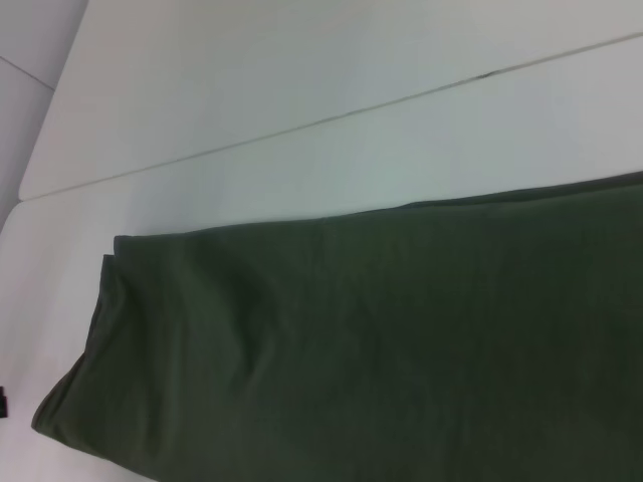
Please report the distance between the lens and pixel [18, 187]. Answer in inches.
It's about 35.9 inches away.
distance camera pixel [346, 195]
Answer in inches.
About 17.8 inches from the camera.
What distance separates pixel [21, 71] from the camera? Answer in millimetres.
Somewhere near 932 millimetres.
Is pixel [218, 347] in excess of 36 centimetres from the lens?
yes
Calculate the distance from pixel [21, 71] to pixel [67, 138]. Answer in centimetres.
~18.3 centimetres
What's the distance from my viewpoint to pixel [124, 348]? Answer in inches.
I'd say 21.6 inches.
